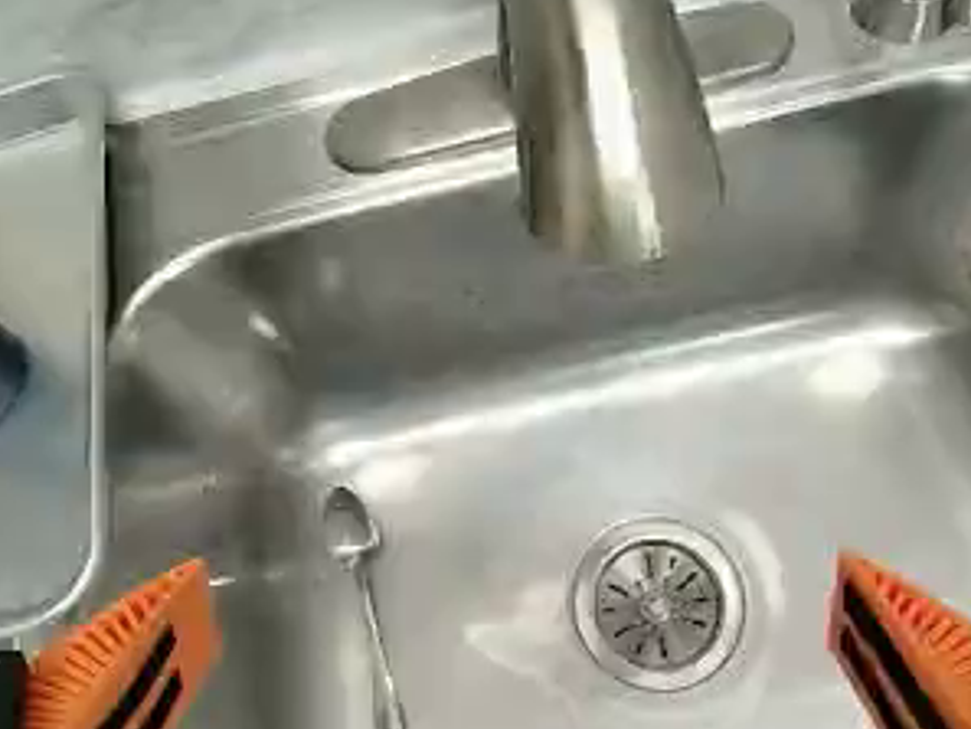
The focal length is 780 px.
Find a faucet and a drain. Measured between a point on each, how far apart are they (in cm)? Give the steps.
Faucet: pixel (596, 67), depth ≈ 18.1 cm
Drain: pixel (655, 590), depth ≈ 53.2 cm
Difference in the image plane ≈ 22.3 cm
Depth difference = 53.2 - 18.1 = 35.1 cm
Total distance = sqrt(difference in the image plane^2 + depth difference^2) = sqrt(22.3^2 + 35.1^2) = 41.6 cm
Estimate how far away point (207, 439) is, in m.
0.470
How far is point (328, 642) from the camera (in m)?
0.533
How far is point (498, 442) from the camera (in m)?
0.577
